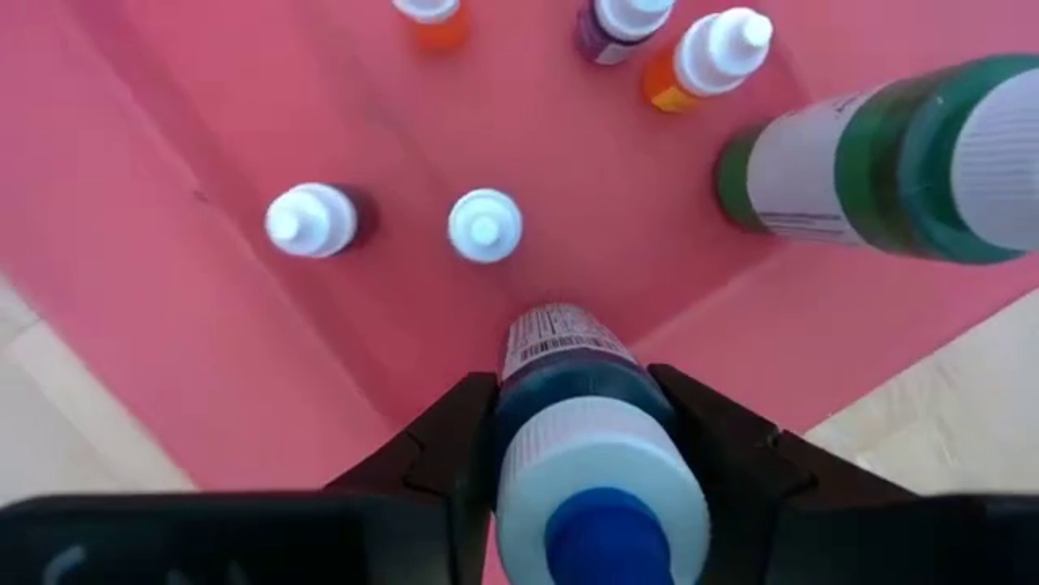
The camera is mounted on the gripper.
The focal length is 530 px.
[request] Would a block dropped immediately to the image-right of the larger green bottle at (893, 169) crowd the space between the larger green bottle at (893, 169) and the orange bottle at (427, 26)?
[reply] No.
[request] To help a person at the camera spot the white cap at (312, 213), should I tell them it's right or left of the larger green bottle at (893, 169)?
[reply] Left.
[request] If an ultrasonic sensor beside the lens pinged both, which echo would return last: the orange bottle at (427, 26) or the larger green bottle at (893, 169)?
[reply] The orange bottle.
